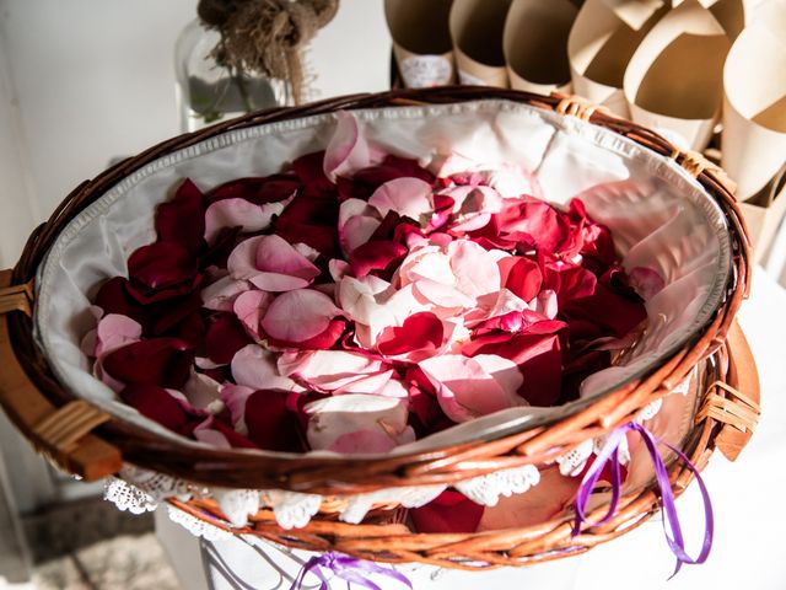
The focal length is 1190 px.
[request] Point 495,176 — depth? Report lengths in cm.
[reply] 79.7 cm
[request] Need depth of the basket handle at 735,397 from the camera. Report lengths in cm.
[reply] 67.6 cm
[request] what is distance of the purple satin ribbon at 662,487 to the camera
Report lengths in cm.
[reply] 61.3 cm
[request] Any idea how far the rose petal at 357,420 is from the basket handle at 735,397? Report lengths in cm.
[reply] 21.8 cm
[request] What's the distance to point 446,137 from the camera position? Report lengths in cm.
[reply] 81.5 cm
